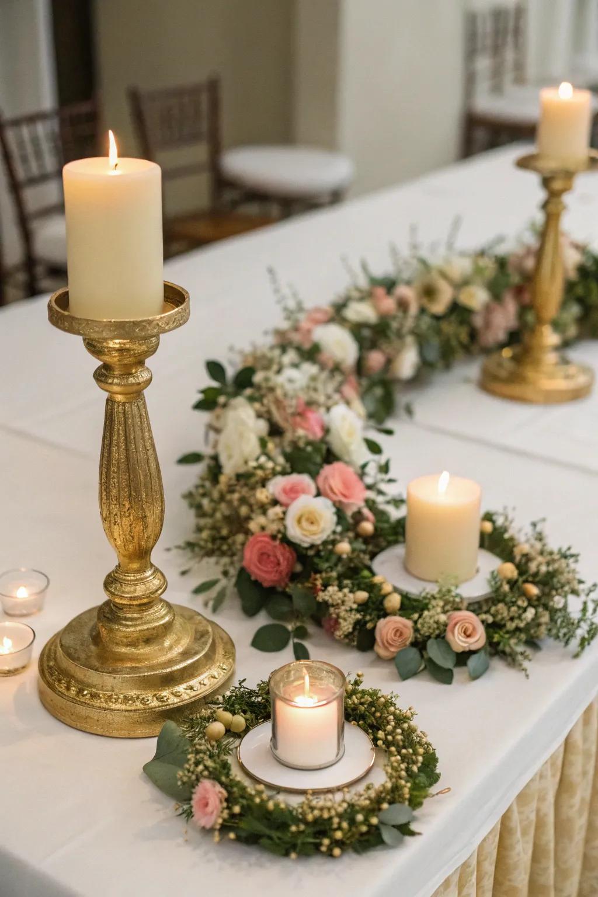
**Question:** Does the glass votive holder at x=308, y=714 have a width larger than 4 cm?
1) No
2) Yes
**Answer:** 2

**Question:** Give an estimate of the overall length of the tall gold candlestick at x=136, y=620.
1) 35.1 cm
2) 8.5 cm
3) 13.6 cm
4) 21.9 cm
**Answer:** 1

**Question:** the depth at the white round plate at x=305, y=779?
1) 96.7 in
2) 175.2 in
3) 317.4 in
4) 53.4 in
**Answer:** 4

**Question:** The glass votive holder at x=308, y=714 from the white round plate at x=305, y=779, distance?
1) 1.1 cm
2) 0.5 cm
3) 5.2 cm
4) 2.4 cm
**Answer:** 3

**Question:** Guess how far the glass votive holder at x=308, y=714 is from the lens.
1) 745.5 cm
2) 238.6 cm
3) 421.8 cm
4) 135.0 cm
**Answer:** 4

